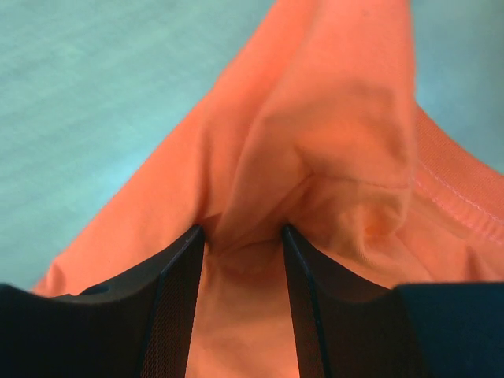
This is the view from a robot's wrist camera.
In the camera view, is neither 'the gripper is right of the stitched hem at pixel [457, 197]' nor 'the stitched hem at pixel [457, 197] is left of the gripper' false? Return JSON.

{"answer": "no"}

Is a left pan the correct fix for the orange t-shirt at pixel [339, 118] being off-centre? Return JSON.

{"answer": "no"}

If you cut the picture in two and binned the half without the stitched hem at pixel [457, 197], which half, left or right, did you bin? Return JSON.

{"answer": "left"}

